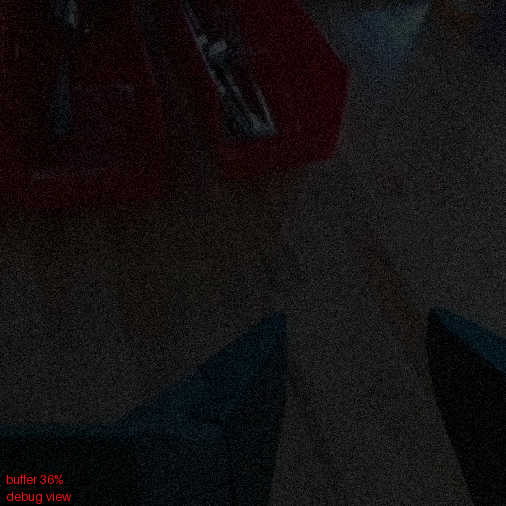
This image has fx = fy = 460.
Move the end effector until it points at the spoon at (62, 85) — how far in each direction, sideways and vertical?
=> left: 22.6cm and up: 5.7cm
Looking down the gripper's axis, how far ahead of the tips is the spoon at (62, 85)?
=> about 30.8cm
